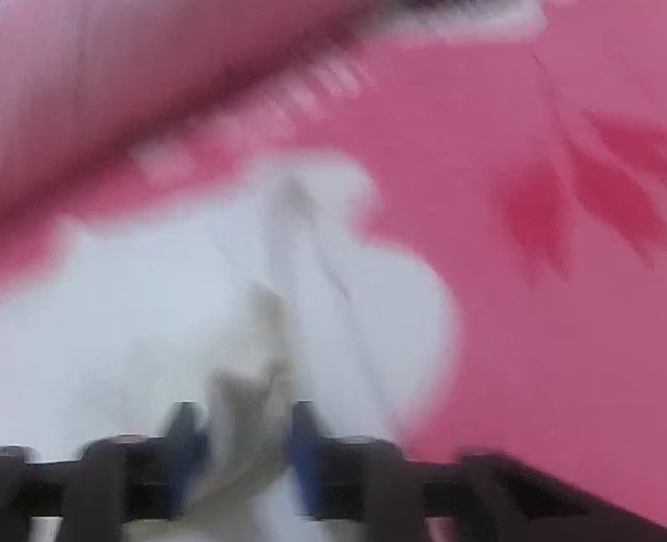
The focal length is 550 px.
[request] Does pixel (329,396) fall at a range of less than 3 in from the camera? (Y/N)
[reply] N.
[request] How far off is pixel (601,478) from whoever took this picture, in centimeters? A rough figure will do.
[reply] 13 cm.
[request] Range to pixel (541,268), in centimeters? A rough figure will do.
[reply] 20 cm.
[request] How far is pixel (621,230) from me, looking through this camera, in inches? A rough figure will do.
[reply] 8 in.
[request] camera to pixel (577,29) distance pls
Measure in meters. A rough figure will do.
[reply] 0.34 m.
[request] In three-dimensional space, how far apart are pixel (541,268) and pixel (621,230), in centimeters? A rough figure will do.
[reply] 4 cm.
